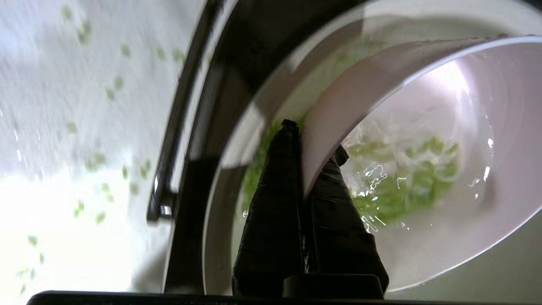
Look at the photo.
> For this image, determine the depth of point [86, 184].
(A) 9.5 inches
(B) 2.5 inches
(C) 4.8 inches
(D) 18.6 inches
(A)
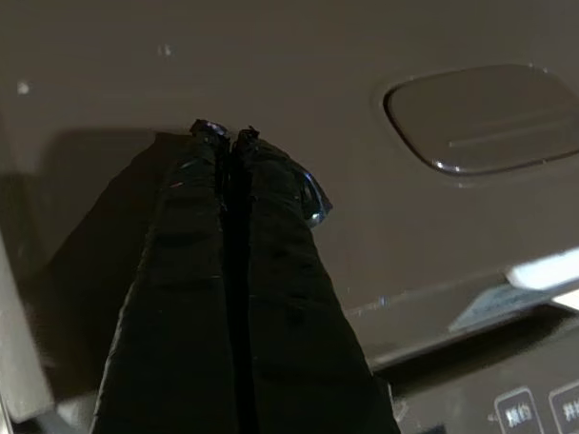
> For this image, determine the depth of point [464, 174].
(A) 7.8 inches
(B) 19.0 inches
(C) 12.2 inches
(A)
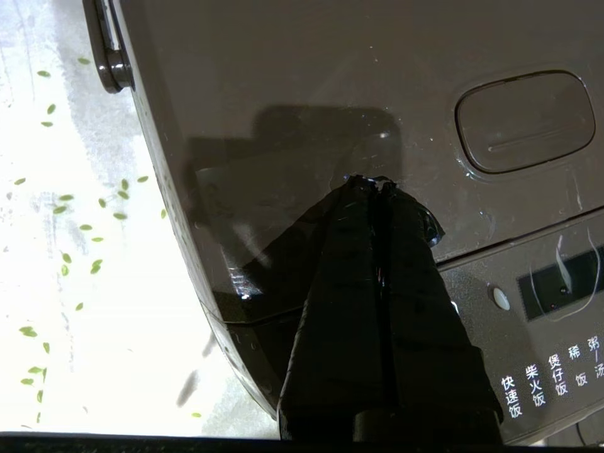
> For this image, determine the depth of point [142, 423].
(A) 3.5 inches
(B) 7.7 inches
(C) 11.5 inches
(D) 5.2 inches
(C)
